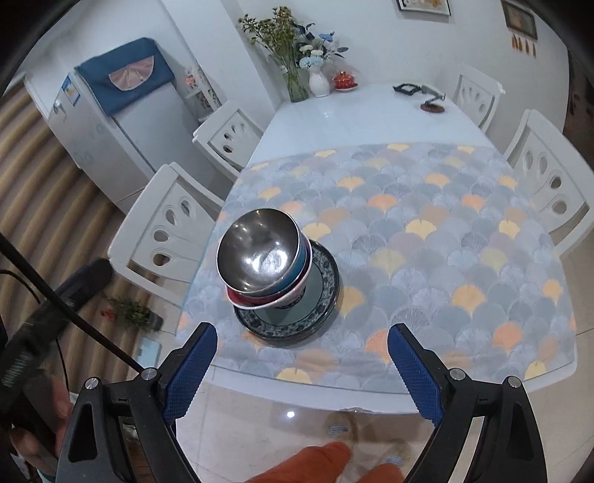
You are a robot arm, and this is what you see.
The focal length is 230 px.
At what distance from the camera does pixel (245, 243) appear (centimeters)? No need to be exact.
Around 32 cm

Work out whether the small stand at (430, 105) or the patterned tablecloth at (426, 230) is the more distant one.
The small stand

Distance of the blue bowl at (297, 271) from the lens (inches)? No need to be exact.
Around 11 in

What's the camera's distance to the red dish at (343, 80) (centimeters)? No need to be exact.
Around 81 cm

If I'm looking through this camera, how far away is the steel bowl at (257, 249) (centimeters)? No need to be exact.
Around 32 cm

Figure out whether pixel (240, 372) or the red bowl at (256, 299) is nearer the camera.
The red bowl at (256, 299)

